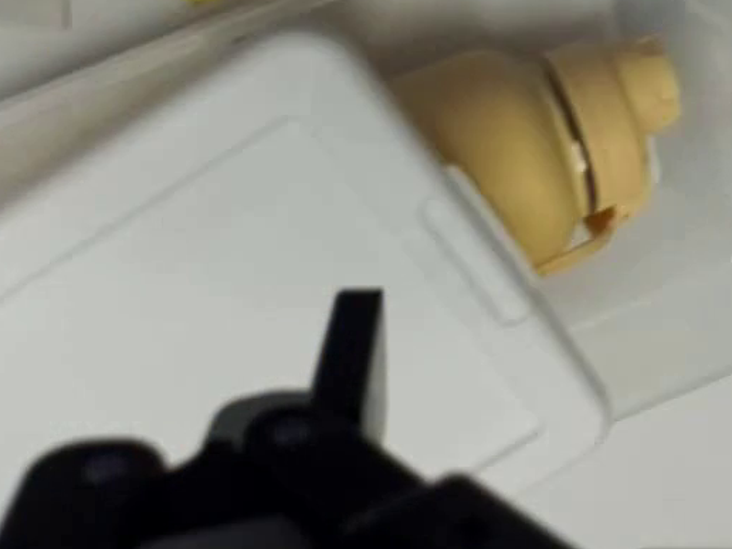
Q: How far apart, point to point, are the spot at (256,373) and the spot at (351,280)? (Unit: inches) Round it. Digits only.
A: 2
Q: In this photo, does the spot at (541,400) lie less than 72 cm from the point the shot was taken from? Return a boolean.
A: True
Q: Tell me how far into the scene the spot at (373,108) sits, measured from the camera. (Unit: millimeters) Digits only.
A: 318
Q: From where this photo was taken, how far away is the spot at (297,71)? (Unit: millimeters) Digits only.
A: 312
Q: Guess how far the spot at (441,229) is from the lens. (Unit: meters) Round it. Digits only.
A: 0.34
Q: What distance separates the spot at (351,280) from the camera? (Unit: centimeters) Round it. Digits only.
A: 35
